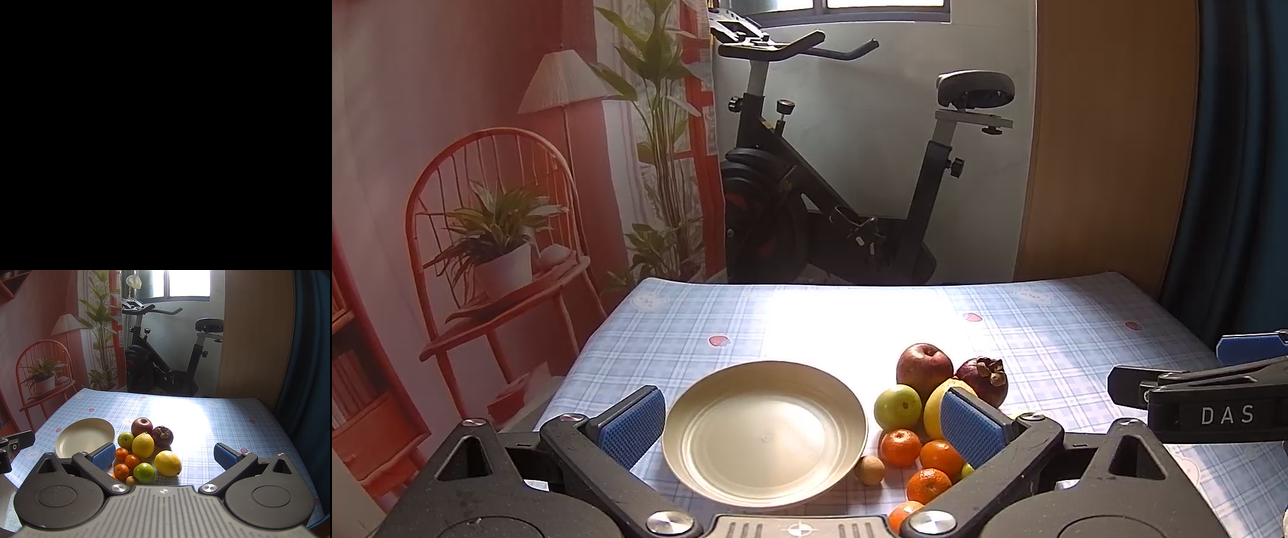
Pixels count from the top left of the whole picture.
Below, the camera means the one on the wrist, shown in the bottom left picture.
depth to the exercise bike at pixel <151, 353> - 123.3 centimetres.
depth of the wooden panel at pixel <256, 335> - 51.4 centimetres.
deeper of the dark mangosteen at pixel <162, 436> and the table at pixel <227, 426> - The table.
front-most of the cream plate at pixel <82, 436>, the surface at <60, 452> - The surface at <60, 452>.
